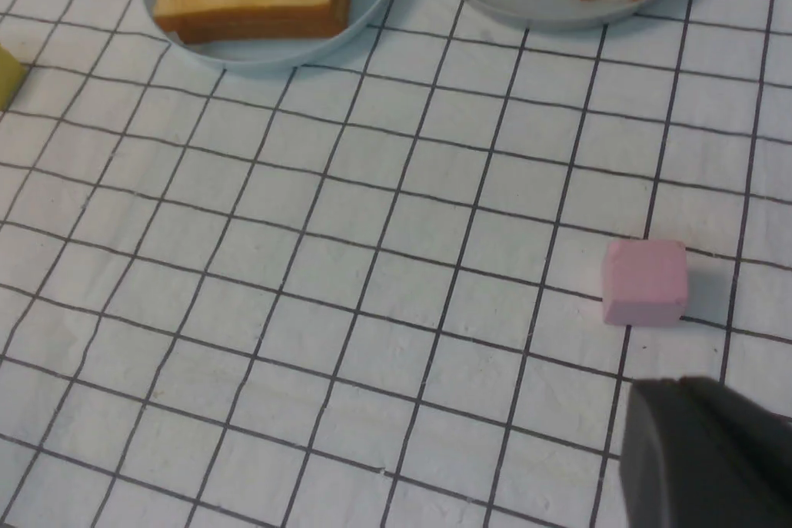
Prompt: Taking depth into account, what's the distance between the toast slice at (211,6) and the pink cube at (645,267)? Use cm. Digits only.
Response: 31.3

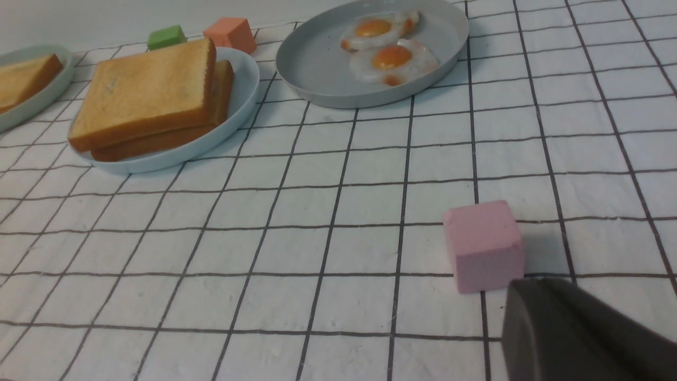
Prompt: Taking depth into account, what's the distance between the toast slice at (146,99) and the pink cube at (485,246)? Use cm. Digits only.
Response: 32.0

